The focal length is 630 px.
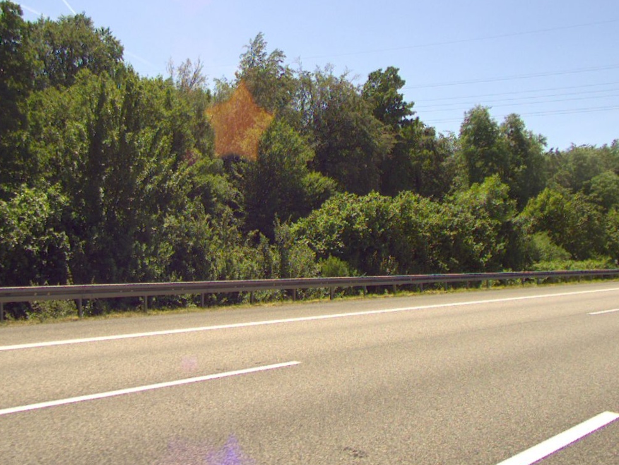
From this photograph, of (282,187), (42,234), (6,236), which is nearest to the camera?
(6,236)

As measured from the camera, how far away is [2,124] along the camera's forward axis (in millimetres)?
32302

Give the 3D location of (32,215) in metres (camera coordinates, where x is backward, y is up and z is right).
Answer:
(-17.70, 0.52, -8.27)

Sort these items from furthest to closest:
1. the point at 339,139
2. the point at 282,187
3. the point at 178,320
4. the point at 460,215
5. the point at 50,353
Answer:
the point at 339,139
the point at 282,187
the point at 460,215
the point at 178,320
the point at 50,353

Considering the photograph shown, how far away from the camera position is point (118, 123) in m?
21.1

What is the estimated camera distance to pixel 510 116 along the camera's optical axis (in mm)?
84110

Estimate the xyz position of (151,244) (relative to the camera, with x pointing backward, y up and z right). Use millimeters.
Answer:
(-20855, -368, -5355)

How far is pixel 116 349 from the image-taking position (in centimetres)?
917

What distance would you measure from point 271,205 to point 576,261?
21089mm

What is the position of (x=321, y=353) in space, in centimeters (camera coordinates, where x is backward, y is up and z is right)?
(-937, -171, 16)

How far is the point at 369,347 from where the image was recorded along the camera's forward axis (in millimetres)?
10244

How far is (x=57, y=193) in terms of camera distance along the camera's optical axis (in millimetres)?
20836

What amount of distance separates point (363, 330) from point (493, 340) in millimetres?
2276

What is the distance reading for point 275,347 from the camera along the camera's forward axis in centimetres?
998

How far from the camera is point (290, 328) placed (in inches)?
488

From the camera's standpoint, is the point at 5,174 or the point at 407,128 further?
the point at 407,128

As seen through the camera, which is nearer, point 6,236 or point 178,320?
point 178,320

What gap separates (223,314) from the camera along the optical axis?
14846 millimetres

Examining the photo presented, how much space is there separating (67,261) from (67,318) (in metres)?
4.93

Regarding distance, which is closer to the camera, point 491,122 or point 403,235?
point 403,235

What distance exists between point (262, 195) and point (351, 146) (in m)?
17.0

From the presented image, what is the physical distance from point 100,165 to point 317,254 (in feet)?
38.7

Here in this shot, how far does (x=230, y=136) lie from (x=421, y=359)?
55.1 m
